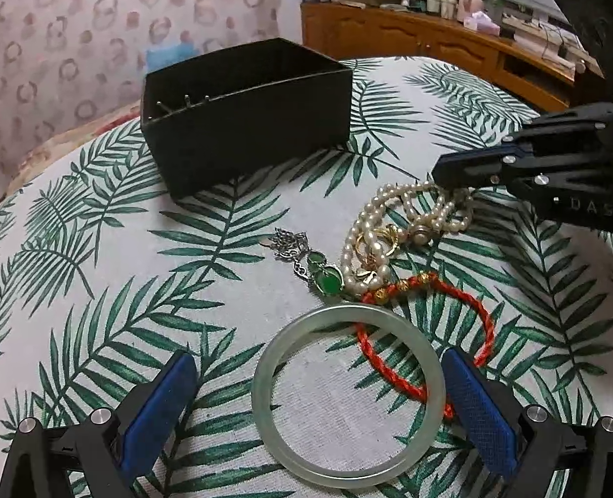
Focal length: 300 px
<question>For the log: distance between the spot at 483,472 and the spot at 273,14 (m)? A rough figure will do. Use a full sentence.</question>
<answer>The 3D distance between the spot at 483,472 and the spot at 273,14 comes to 2.35 m.</answer>
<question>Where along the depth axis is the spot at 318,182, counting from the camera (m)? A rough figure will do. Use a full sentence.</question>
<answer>From the lens, the spot at 318,182 is about 0.18 m away.</answer>
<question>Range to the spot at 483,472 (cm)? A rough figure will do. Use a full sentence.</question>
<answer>The spot at 483,472 lies at roughly 8 cm from the camera.</answer>
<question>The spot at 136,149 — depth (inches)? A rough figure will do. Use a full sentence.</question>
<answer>In this image, the depth of the spot at 136,149 is roughly 9 in.</answer>
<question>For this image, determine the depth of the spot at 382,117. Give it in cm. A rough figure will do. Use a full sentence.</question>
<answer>The spot at 382,117 has a depth from the camera of 23 cm.</answer>
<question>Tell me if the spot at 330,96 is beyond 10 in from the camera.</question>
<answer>No</answer>
